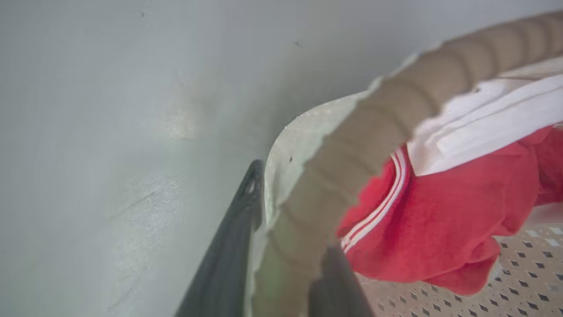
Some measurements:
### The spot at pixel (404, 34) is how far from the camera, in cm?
Around 21.5 centimetres.

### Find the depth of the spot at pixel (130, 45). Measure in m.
0.170 metres or so.

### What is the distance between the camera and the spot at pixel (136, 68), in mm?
165 millimetres, roughly.

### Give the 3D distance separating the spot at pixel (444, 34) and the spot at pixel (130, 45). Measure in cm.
Roughly 30.2 centimetres in a straight line.

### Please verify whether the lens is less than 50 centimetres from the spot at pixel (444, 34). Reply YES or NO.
YES.

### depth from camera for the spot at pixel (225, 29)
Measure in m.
0.184 metres, roughly.

